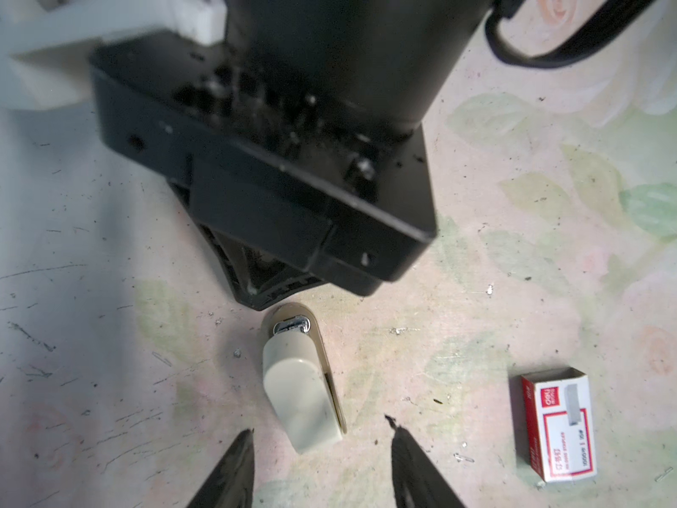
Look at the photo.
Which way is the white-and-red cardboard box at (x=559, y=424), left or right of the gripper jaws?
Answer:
Right.
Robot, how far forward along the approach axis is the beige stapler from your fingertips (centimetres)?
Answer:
2.4 cm.
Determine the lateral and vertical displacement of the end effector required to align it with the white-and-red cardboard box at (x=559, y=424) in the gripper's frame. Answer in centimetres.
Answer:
12.9 cm to the right, 4.7 cm down.
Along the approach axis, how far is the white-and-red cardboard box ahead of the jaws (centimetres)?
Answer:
4.1 cm.
